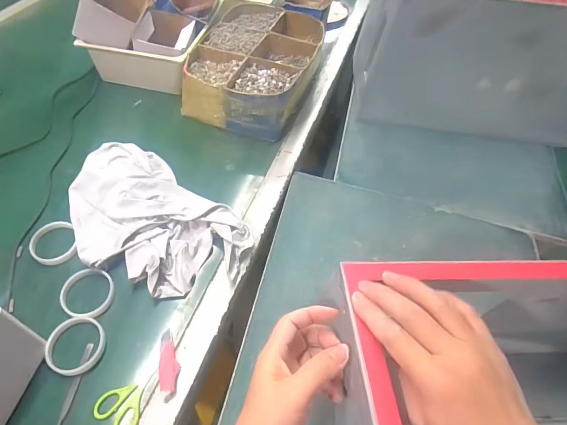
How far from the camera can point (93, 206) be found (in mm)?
625

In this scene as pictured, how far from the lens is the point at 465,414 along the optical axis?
0.717 ft

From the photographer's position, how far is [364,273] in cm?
29.3

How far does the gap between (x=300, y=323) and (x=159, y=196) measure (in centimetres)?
47.0

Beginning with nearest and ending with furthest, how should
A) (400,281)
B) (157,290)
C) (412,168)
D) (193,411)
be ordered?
(400,281)
(193,411)
(157,290)
(412,168)

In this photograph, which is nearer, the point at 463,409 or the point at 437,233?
the point at 463,409

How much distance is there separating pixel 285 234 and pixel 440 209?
1.127 ft

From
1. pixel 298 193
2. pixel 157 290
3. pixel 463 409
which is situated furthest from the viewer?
pixel 298 193

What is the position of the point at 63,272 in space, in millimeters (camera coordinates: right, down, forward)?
(-381, 104, 570)

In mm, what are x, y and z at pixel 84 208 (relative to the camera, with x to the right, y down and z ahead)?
(-375, -8, 621)

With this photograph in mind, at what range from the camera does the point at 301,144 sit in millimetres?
818

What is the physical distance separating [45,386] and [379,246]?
602 millimetres

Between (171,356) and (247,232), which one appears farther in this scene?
(247,232)

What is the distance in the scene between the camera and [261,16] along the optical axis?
0.990 meters

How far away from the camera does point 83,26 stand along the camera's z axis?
0.782 metres

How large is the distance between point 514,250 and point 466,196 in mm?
134

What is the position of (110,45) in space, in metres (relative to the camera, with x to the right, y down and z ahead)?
(-0.428, -0.411, 0.818)

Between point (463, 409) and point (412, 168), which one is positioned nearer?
point (463, 409)

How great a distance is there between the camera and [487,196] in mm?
795

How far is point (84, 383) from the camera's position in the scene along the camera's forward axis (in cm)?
48.1

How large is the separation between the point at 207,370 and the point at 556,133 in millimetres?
921

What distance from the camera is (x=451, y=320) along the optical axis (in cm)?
25.1

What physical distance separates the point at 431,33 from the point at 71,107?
0.838m
